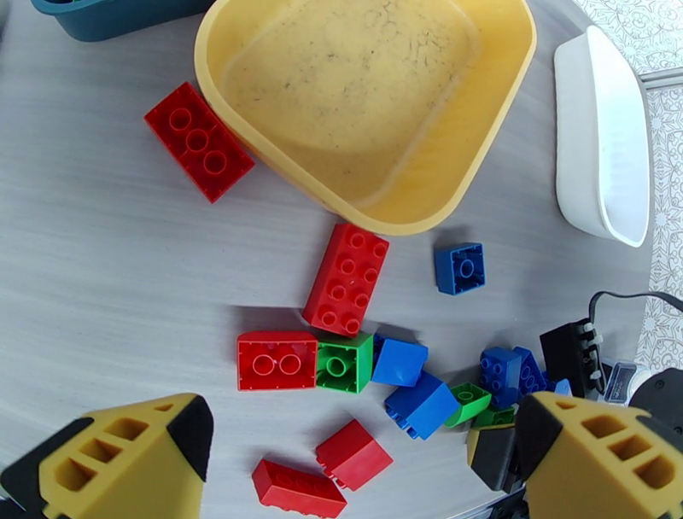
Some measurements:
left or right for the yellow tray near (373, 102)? right
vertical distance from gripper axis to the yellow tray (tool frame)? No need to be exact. 3in up
